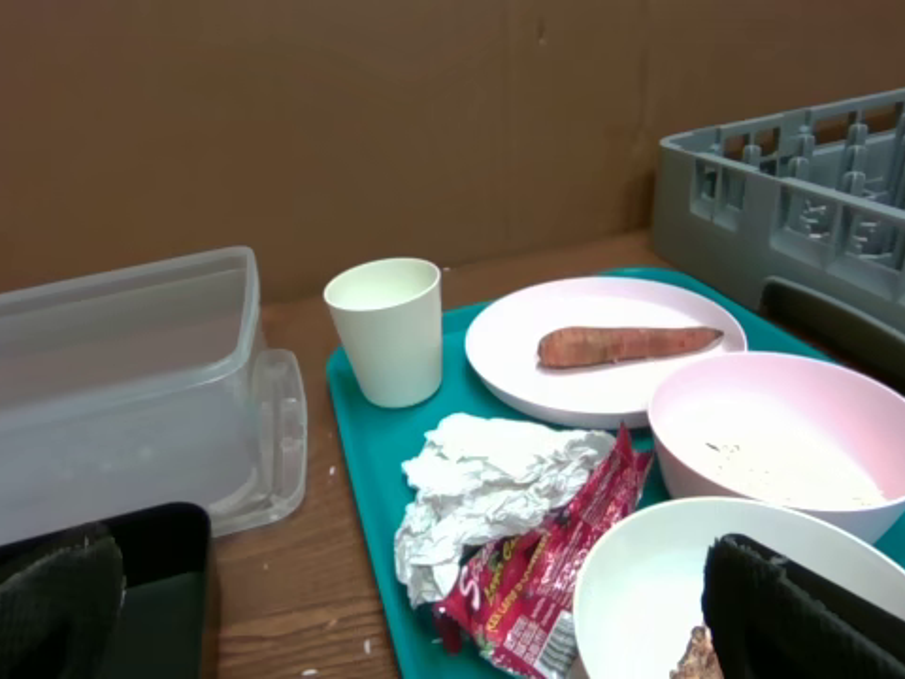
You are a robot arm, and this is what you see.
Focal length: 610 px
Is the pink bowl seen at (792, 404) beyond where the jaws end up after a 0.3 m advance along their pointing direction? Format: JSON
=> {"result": false}
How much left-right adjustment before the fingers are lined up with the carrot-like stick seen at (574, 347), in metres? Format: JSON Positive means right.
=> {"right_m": 0.106}
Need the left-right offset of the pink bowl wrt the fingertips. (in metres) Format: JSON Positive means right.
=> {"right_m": 0.205}
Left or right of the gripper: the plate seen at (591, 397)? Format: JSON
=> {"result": "right"}
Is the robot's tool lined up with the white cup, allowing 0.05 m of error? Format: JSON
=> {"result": false}
